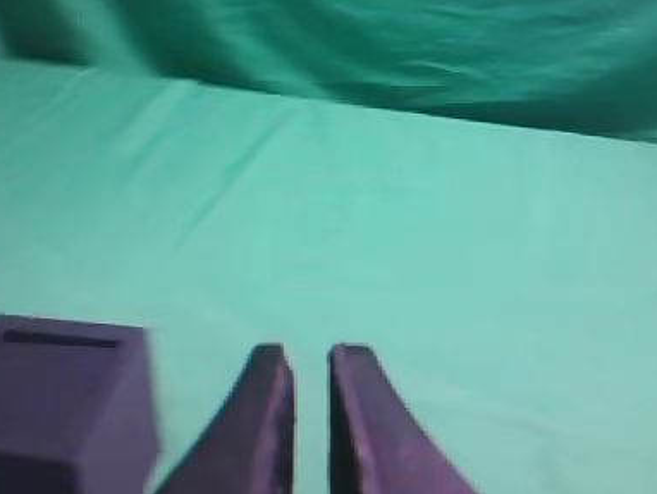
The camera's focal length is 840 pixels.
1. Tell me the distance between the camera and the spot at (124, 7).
84.2 cm
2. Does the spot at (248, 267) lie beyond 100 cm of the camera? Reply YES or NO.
NO
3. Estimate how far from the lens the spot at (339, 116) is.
77.5 cm
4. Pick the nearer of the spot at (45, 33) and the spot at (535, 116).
The spot at (535, 116)
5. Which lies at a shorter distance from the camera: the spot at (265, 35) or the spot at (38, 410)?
The spot at (38, 410)
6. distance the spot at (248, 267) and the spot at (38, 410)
23.5 cm
